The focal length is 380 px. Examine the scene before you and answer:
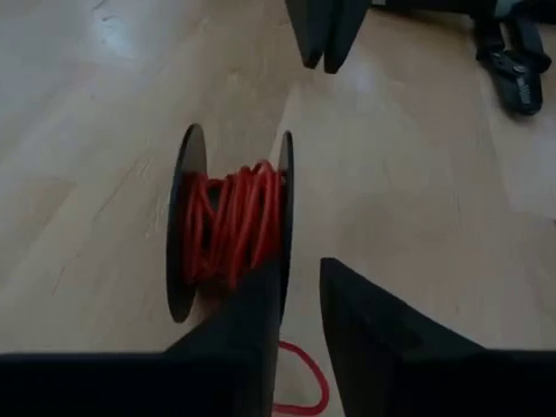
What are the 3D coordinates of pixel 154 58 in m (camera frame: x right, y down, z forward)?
(-0.087, -0.106, 0.262)

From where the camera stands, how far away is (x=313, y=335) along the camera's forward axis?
146 millimetres

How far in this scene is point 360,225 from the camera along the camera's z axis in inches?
7.22

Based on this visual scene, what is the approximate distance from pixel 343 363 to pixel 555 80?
0.321 meters

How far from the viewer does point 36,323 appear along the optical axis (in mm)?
137

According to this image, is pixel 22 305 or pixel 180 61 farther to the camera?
pixel 180 61

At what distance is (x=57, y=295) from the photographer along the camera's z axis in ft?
0.476

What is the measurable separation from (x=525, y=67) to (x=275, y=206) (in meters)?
0.266

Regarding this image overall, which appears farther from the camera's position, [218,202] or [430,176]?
[430,176]

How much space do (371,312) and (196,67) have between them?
23.3 cm

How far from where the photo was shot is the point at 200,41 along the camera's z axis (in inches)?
11.15

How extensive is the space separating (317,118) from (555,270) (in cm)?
14.7

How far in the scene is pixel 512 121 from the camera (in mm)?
254

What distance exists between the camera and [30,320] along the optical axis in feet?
0.453

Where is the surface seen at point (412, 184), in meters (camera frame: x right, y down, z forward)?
(0.073, -0.013, 0.205)

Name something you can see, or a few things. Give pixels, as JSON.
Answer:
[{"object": "red cord", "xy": [235, 220]}]

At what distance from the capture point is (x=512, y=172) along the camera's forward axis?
0.721 feet
